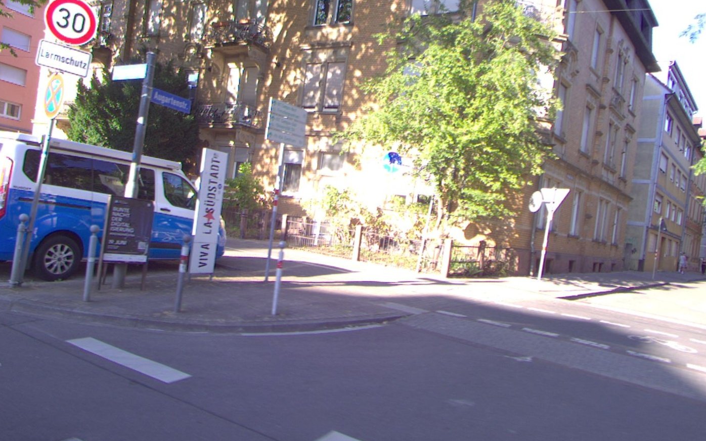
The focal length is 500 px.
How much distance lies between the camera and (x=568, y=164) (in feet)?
66.6

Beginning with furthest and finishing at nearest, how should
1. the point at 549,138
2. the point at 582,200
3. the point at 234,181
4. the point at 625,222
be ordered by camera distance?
the point at 625,222 > the point at 582,200 > the point at 234,181 > the point at 549,138

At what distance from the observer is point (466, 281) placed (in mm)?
14171

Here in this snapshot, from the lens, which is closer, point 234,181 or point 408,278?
point 408,278

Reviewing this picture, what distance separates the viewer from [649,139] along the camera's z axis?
33.5 meters

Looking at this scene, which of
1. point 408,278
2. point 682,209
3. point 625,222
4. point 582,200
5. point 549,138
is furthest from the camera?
point 682,209

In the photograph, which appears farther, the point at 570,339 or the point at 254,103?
the point at 254,103

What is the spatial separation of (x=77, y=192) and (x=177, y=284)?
2.03 meters

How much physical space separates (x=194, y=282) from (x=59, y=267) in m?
2.02

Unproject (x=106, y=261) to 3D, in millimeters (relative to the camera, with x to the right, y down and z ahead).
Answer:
(-3354, 537, 6803)

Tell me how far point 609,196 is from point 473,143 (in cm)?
1432

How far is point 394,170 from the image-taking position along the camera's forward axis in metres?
14.3

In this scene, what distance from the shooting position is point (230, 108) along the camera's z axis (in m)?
22.0

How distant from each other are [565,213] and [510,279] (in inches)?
235

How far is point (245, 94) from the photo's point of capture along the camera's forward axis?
23323 mm

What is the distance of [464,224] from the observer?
17.3 metres

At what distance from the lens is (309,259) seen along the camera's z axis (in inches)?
589

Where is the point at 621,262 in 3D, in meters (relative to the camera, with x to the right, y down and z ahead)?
(15.33, 2.30, 28.48)

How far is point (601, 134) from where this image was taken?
22.9 m

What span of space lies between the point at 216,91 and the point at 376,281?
1615 cm

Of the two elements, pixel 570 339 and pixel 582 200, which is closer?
pixel 570 339

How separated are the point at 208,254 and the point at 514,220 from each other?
39.1 ft

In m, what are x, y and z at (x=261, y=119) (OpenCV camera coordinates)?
(-4.10, -4.40, 22.46)
